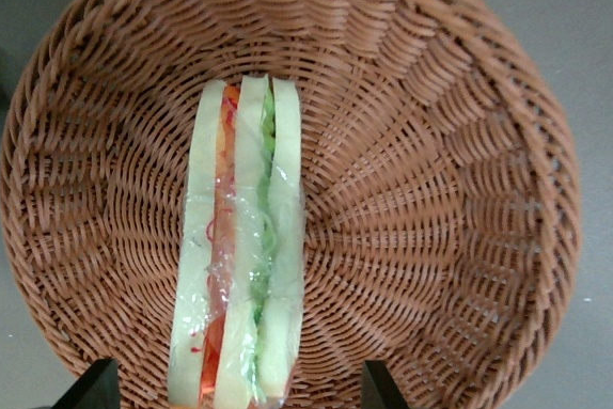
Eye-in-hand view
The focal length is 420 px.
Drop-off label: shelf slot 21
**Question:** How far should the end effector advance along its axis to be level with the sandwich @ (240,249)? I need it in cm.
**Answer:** about 0.6 cm

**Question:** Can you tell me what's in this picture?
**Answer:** A plastic-wrapped sandwich with layers of white bread and red, orange and green fillings lies in a round brown woven basket, with two dark gripper tips at the bottom edge.

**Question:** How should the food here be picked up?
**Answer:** Gently, without squashing it.

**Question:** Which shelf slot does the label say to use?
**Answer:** Slot 21.

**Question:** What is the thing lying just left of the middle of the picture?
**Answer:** A wrapped sandwich.

